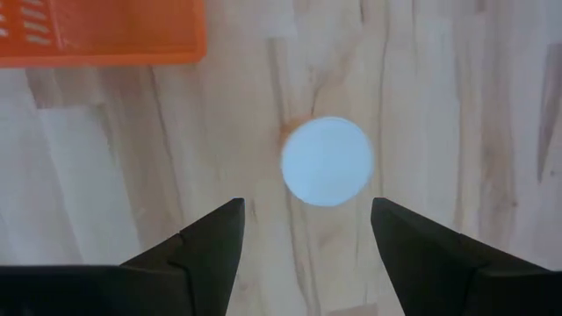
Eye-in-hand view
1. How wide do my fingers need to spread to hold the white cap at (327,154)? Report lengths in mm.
Around 44 millimeters
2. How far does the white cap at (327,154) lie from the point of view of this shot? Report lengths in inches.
Around 5 inches
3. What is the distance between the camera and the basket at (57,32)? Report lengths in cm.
Around 17 centimeters
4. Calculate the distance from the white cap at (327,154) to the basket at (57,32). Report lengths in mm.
Around 181 millimeters
